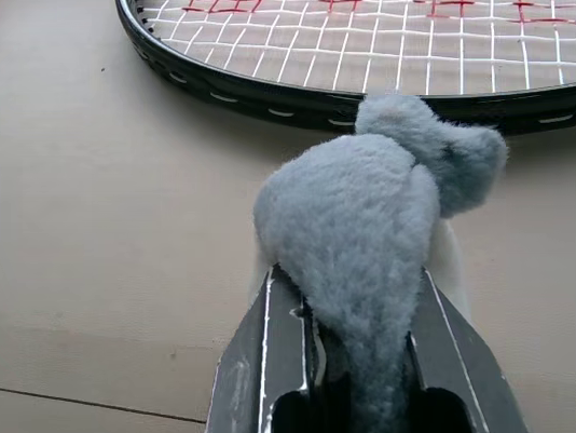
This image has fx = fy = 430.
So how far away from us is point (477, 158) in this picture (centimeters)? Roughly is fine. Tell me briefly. The range from the camera to point (477, 158) is 8 centimeters.
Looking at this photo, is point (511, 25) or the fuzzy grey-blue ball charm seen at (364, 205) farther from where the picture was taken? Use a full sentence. Of point (511, 25) and the fuzzy grey-blue ball charm seen at (364, 205), the more remote from the camera is point (511, 25).
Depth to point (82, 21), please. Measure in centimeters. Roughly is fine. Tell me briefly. The camera sees point (82, 21) at a depth of 25 centimeters.
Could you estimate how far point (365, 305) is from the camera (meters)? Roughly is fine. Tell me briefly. Point (365, 305) appears at a camera distance of 0.06 meters.
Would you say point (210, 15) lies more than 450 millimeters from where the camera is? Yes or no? No
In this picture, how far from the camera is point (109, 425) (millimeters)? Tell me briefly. The distance from the camera to point (109, 425) is 121 millimeters.
